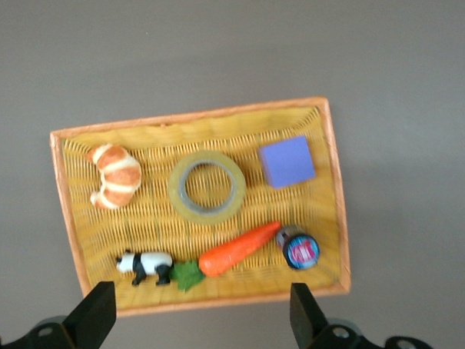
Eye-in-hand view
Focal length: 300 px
the tape at pixel column 207, row 187 distance along gripper axis:
32 centimeters
